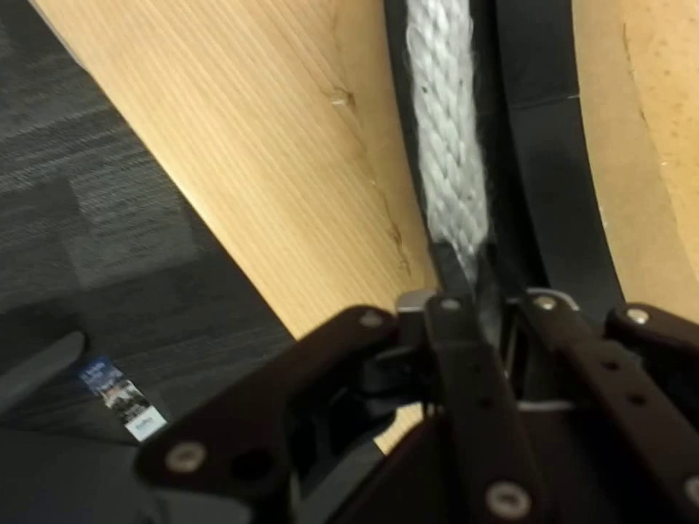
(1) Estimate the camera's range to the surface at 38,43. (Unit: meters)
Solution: About 1.077 metres from the camera.
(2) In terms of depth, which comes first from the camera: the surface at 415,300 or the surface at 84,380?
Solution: The surface at 415,300 sits closer.
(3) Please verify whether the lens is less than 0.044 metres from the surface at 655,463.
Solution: nope
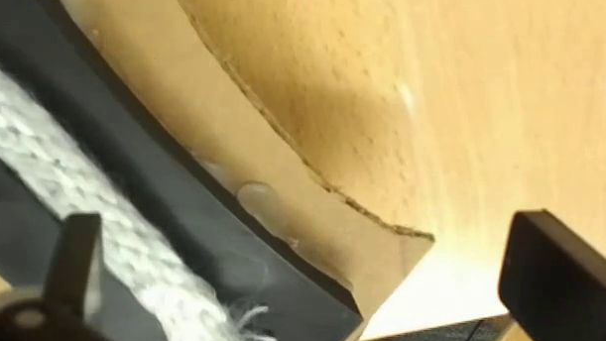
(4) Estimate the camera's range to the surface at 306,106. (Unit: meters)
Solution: About 0.286 metres from the camera.
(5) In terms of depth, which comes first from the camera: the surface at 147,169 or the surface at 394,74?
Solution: The surface at 147,169 sits closer.
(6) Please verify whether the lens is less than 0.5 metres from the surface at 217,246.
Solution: yep
